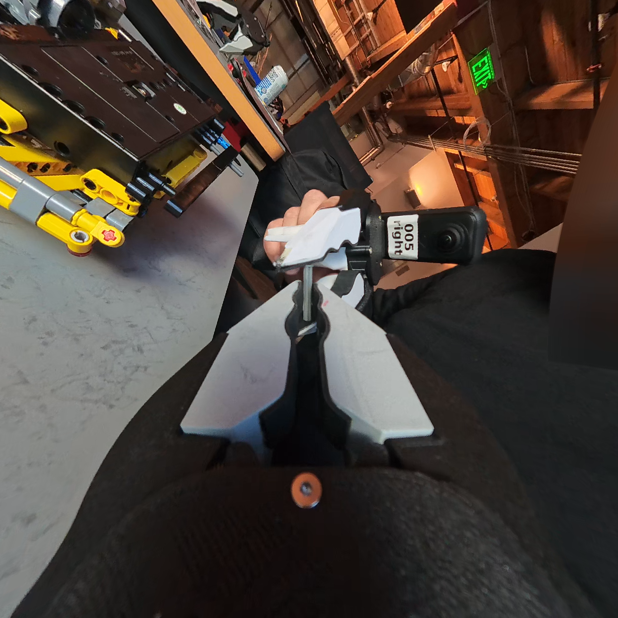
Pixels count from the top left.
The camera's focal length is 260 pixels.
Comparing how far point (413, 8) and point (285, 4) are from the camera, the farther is point (285, 4).
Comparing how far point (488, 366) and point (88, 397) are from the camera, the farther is point (488, 366).
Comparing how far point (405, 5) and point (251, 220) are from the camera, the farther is point (405, 5).
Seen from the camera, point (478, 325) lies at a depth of 28 centimetres.
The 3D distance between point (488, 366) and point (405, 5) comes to 423 centimetres.
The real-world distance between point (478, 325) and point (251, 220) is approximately 92 centimetres.
